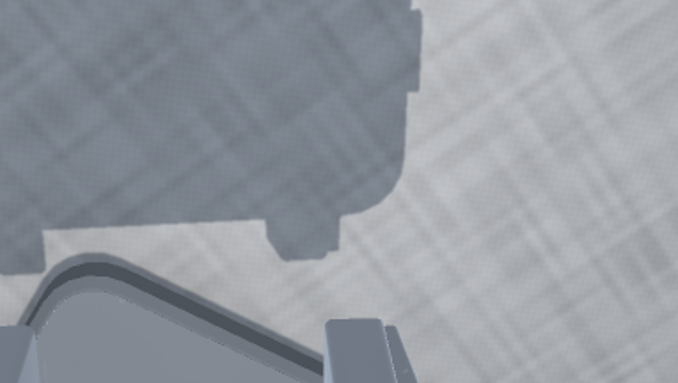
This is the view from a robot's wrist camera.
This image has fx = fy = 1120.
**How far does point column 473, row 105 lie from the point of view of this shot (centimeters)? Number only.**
18.9

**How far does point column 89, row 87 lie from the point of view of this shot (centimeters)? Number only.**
17.8

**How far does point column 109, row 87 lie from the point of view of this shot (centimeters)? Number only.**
17.9

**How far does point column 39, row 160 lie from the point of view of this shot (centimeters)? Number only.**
18.2

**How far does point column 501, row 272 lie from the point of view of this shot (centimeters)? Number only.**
20.2

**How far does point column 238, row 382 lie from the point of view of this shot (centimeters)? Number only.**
19.5

